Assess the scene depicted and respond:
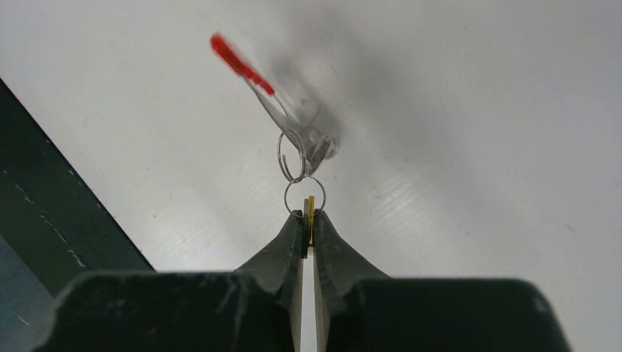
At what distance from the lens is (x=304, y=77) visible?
0.278 m

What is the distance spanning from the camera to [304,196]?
0.300 meters

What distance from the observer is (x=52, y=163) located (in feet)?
1.105

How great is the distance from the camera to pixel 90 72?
310 millimetres

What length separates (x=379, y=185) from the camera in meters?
0.287

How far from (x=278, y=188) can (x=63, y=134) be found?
23.5 cm

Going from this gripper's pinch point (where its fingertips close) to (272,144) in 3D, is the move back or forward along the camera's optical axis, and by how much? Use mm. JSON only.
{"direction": "forward", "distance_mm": 145}

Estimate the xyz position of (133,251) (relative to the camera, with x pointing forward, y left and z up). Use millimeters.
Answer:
(343, 195, -80)

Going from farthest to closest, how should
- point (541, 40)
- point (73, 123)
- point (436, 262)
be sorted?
point (73, 123), point (436, 262), point (541, 40)

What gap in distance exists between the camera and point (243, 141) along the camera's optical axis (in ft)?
0.979

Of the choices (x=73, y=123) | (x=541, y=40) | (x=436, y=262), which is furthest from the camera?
(x=73, y=123)

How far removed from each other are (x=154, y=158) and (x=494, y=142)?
316 millimetres

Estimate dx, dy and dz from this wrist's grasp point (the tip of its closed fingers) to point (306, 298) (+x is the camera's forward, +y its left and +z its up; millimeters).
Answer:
(-48, 0, -21)

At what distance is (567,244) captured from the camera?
271 millimetres

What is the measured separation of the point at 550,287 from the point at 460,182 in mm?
126

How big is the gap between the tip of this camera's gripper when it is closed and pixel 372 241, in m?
0.165

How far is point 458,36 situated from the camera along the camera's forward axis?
0.830 ft

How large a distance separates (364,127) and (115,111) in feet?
0.804

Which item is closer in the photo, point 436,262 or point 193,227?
point 436,262

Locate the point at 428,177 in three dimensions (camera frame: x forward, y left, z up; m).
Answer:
(0.278, -0.103, 0.001)

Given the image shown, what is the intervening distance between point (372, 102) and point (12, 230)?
42.5cm

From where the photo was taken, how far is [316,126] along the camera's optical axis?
28.5 cm

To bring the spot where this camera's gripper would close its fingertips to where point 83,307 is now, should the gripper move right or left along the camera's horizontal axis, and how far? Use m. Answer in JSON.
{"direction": "left", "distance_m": 0.021}

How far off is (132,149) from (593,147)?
1.360ft

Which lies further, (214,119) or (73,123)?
(73,123)

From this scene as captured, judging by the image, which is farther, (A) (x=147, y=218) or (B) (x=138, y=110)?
(A) (x=147, y=218)

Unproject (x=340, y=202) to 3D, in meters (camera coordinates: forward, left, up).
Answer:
(0.296, -0.027, -0.022)
